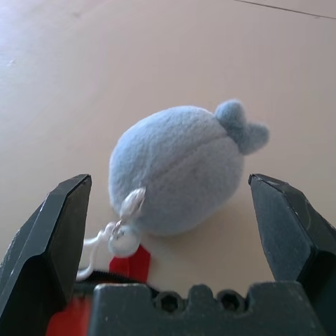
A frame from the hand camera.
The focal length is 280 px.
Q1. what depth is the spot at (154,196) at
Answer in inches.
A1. 5.4

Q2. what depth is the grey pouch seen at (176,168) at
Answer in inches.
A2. 5.3

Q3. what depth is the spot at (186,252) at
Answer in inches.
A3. 7.0

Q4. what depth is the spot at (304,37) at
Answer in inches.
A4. 11.2

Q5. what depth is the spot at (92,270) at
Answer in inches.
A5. 6.7

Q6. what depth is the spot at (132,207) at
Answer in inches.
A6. 5.3

